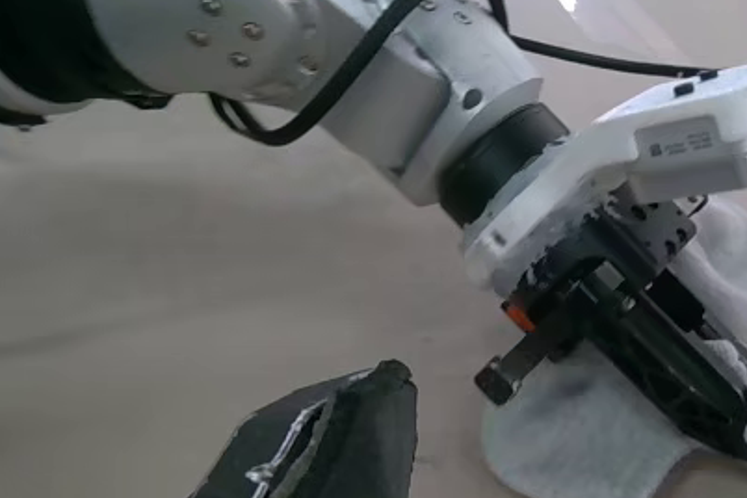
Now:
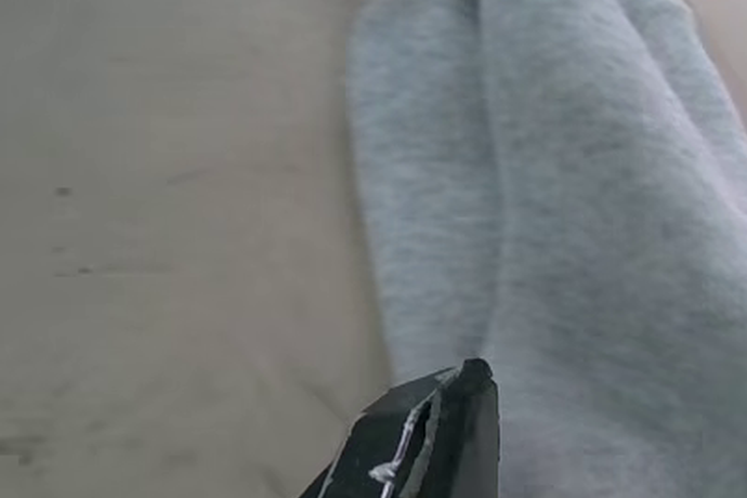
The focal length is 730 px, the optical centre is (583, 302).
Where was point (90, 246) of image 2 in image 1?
[439, 350]
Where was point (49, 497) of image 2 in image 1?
[446, 466]
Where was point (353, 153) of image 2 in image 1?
hidden
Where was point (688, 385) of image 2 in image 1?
out of view
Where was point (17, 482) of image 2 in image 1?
[429, 459]
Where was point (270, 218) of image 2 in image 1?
hidden
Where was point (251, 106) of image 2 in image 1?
hidden
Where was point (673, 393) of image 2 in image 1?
out of view
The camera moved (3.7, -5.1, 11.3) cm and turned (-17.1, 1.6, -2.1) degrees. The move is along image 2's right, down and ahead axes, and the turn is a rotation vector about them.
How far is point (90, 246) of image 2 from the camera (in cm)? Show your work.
In image 1: (439, 350)
Lens distortion: too large to triangulate
Depth ≈ 13.8 cm
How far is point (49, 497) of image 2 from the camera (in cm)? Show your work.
In image 1: (446, 466)
Lens distortion: too large to triangulate
Depth ≈ 11.7 cm
